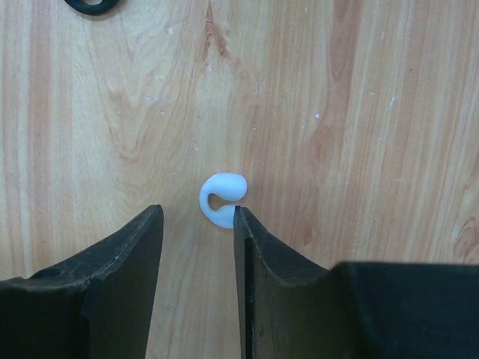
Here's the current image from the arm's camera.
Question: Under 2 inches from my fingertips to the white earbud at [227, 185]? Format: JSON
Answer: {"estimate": true}

